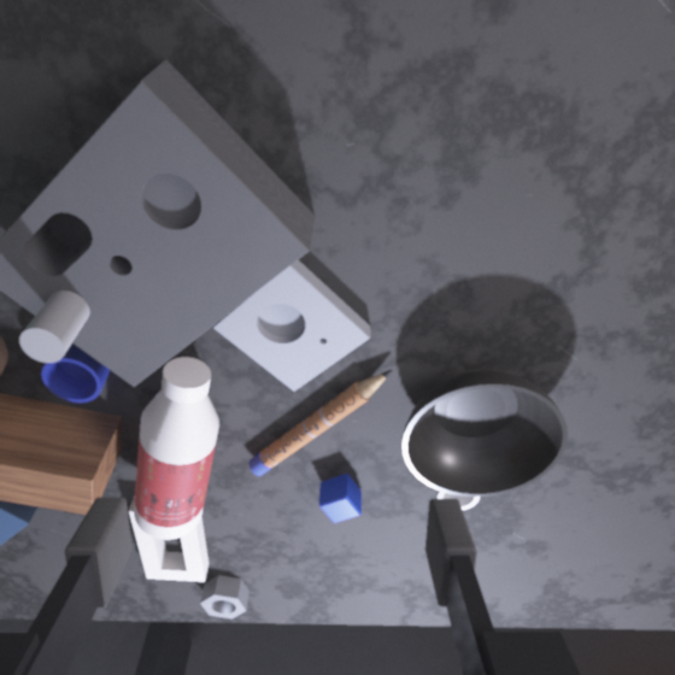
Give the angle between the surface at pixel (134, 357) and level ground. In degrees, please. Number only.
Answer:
0
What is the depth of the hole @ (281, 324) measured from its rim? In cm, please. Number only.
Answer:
0.7
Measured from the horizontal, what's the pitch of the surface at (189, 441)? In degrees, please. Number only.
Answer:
36
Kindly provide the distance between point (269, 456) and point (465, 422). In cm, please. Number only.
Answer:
14.9
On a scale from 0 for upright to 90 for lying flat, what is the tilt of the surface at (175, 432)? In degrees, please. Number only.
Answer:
66
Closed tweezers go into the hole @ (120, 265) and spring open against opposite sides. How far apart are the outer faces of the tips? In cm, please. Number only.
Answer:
1.2
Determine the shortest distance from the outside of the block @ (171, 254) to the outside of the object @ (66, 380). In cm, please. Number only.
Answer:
2.8
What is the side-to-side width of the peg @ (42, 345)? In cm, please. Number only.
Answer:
2.3
